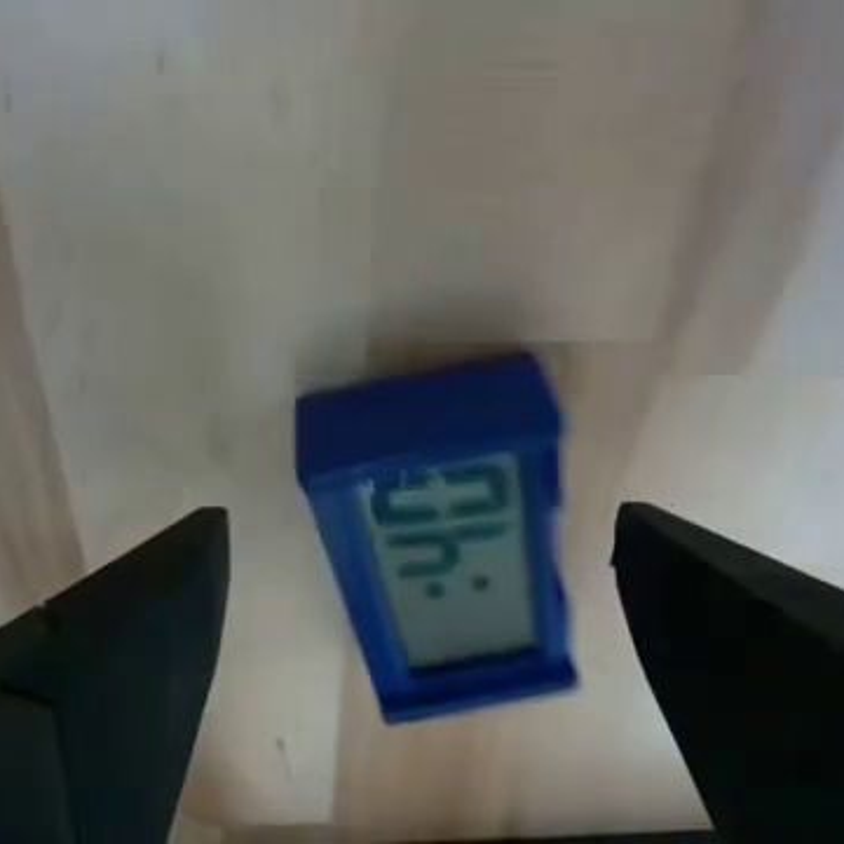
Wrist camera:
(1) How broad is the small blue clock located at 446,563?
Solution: 1.3in
